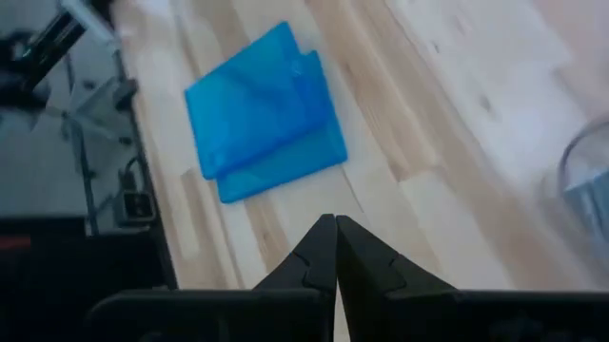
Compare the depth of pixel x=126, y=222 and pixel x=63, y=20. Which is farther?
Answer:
Pixel x=63, y=20
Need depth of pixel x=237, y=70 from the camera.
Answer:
38.5cm
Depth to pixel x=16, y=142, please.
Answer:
222.1cm
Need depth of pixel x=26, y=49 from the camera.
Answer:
63.2cm
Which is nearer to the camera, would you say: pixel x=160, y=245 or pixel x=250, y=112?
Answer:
Pixel x=250, y=112
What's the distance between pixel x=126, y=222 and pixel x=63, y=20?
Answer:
49.5cm
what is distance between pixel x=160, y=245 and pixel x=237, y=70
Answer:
26.7cm
